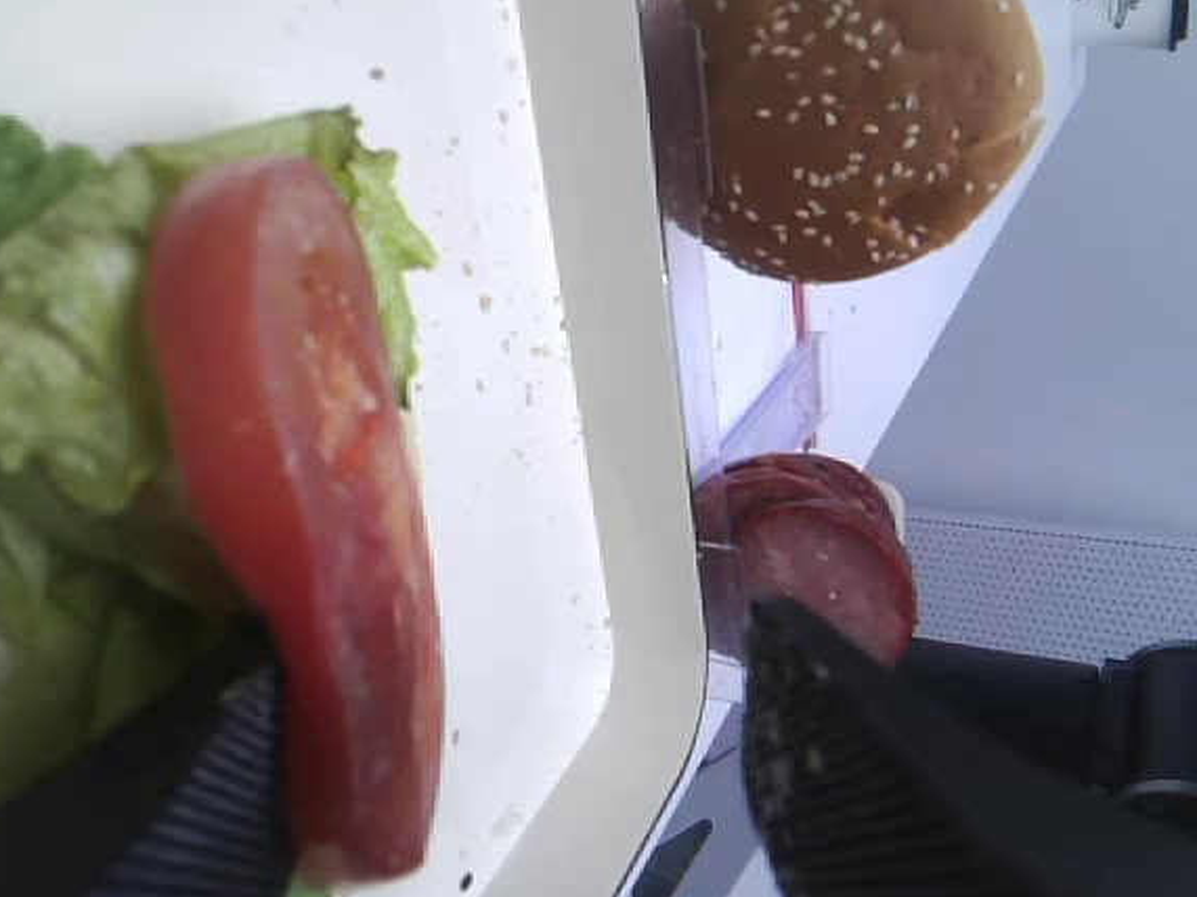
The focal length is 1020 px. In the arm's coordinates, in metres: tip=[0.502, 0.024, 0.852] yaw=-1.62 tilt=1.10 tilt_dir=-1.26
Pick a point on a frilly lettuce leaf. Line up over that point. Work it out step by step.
Frilly lettuce leaf: at (47, 357)
Spot straight below the gripper: (158, 616)
Gap right in the picture ≈ -0.039 m
Gap up in the picture ≈ 0.036 m
Picture right, in the arm's axes = (cos(yaw), sin(yaw)) = (cos(-1.62), sin(-1.62)) = (-0.049, -0.999)
Picture up, in the arm's axes = (-sin(yaw), cos(yaw)) = (0.999, -0.049)
Move = gap right × picture right + gap up × picture up = -0.039 × (-0.049, -0.999) + 0.036 × (0.999, -0.049) = (0.038, 0.037) m
Target = tip + move = (0.502, 0.024) + (0.038, 0.037) = (0.540, 0.061) m
Length of the move = √(0.038² + 0.037²) = 0.053 m
Already lined up (within 0.02 m)? 0.053 ≥ 0.02, so no
